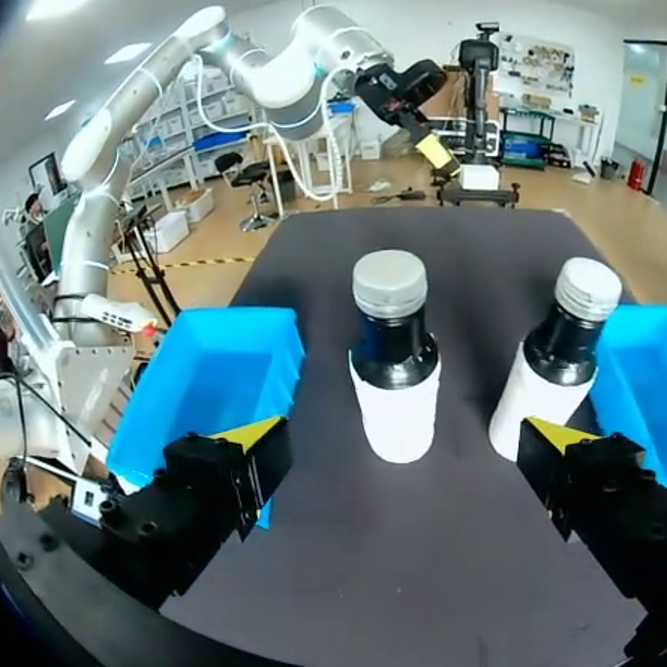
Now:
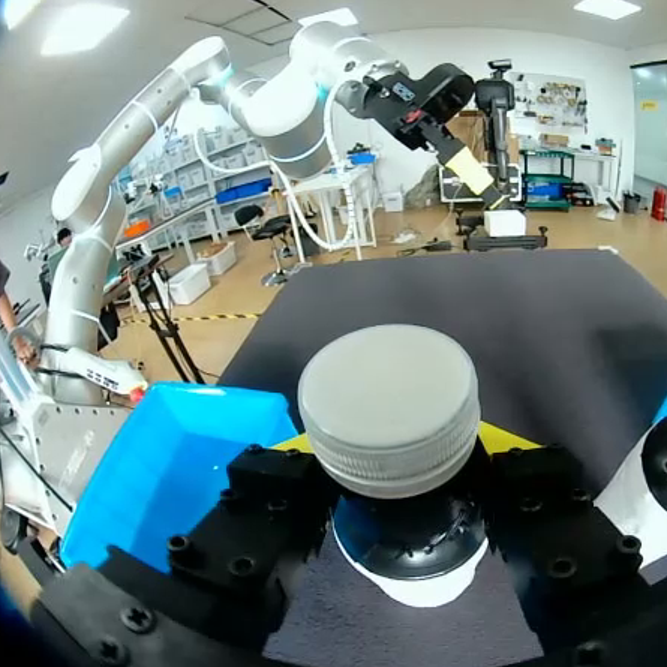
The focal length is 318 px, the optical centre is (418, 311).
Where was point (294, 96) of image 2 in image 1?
[295, 74]
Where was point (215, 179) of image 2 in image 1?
[193, 126]
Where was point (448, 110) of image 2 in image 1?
[424, 96]
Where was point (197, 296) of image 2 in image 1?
[175, 243]
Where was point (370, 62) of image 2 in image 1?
[363, 53]
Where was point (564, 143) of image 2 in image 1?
[546, 104]
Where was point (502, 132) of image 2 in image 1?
[483, 91]
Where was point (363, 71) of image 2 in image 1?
[356, 61]
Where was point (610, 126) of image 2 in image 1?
[595, 94]
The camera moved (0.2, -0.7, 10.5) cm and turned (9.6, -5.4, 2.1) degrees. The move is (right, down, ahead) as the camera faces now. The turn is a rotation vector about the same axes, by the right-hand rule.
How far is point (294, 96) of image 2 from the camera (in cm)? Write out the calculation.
Same point in image 1: (295, 74)
Lens distortion: too large to triangulate
Estimated depth ≈ 31.6 cm
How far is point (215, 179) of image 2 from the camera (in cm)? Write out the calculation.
Same point in image 1: (193, 126)
Lens distortion: too large to triangulate
Estimated depth ≈ 356.3 cm
